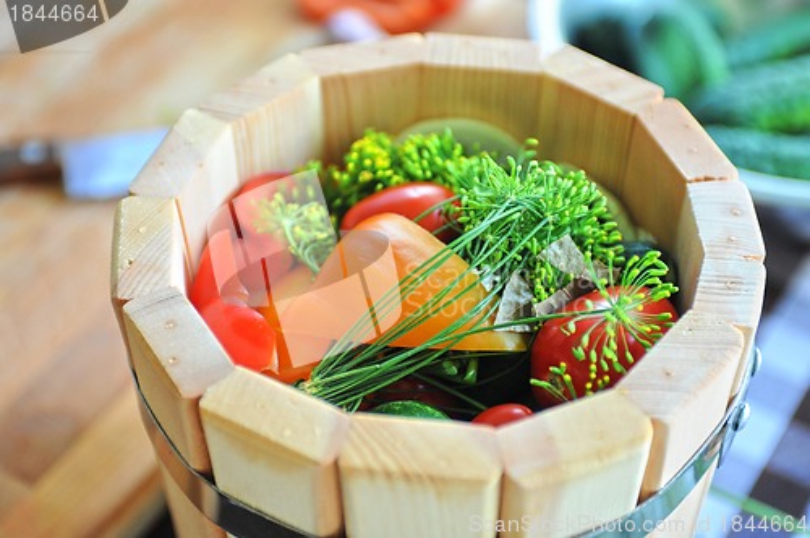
How much length does the orange bell pepper at pixel (376, 298) have?
=> 9.1 centimeters
I'm curious how long the red tomato at pixel (595, 342) is.
=> 6.5 centimeters
I'm about to grab the green dill sprig at pixel (493, 255). How wide is it?
=> 7.2 centimeters
